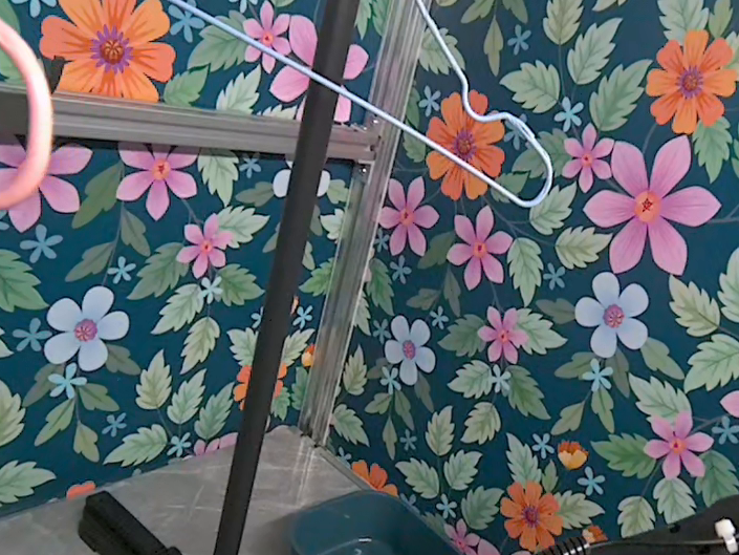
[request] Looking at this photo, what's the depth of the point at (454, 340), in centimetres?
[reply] The distance between the lens and the point at (454, 340) is 91.2 centimetres.
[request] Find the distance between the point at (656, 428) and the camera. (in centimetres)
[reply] From the viewpoint of this photo, the point at (656, 428) is 72.3 centimetres away.
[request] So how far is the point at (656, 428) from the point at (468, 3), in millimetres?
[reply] The straight-line distance between the point at (656, 428) and the point at (468, 3) is 506 millimetres.
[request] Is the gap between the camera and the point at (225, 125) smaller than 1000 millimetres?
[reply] Yes
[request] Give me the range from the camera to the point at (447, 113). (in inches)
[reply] The z-distance from the camera to the point at (447, 113) is 34.9 inches.
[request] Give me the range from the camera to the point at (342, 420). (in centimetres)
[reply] Along the camera's viewing axis, the point at (342, 420) is 108.4 centimetres out.
